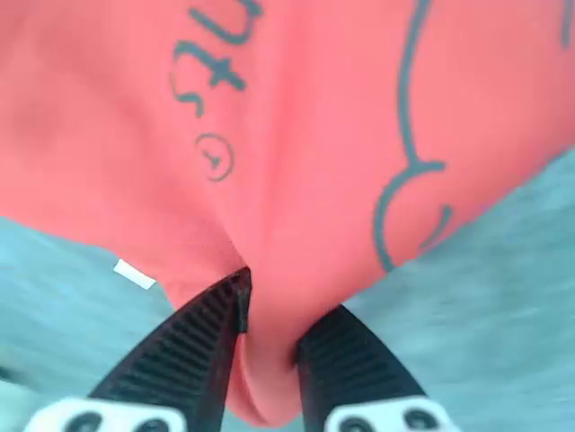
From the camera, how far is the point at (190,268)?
around 153 mm
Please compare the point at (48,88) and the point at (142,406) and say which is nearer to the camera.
the point at (142,406)
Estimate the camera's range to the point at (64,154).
around 141 mm
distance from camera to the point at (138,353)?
around 91 mm
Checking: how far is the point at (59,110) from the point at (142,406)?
around 105 mm
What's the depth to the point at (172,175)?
around 142 mm
